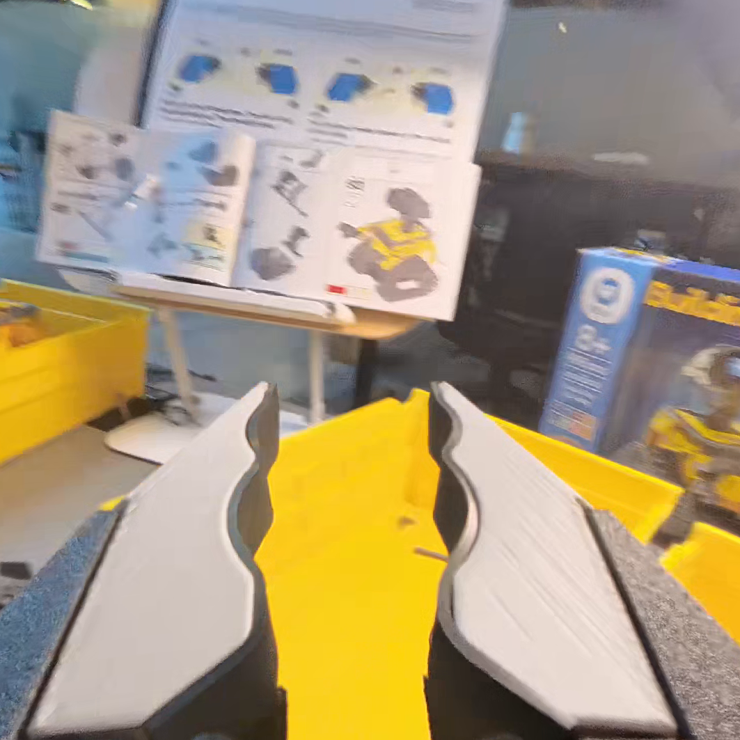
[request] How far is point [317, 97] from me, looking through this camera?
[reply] around 0.499 m
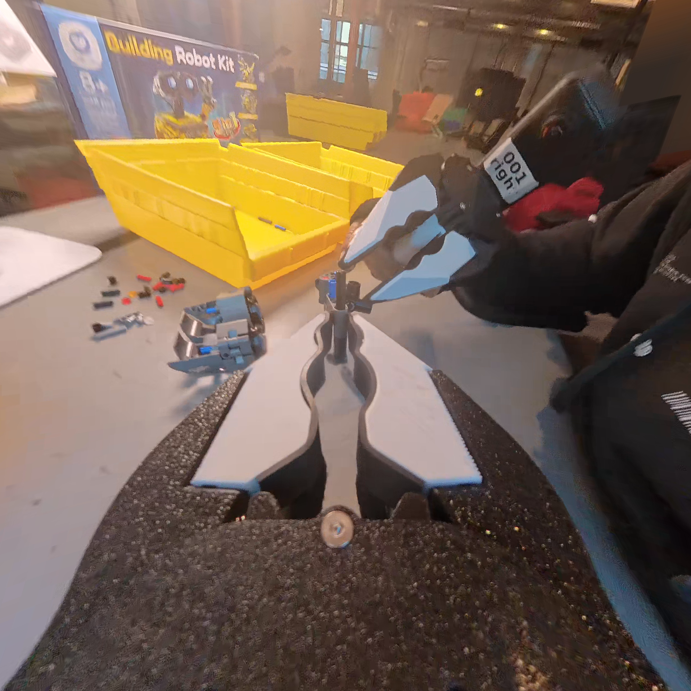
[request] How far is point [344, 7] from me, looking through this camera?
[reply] around 3.806 m
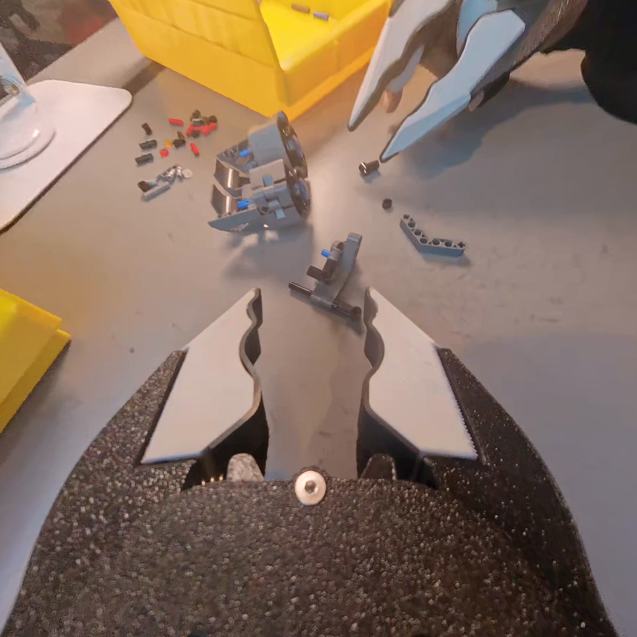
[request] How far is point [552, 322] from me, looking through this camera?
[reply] around 0.162 m
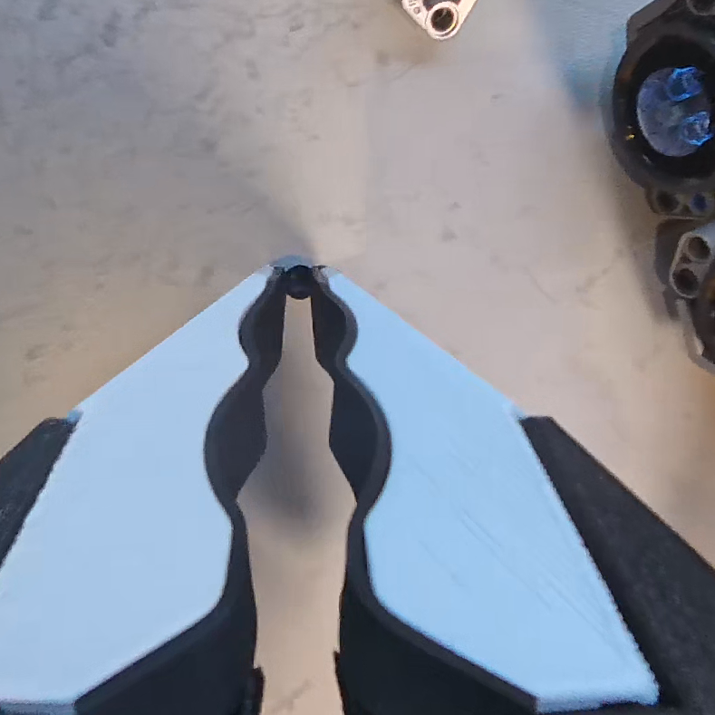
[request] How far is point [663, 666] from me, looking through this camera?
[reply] around 0.069 m
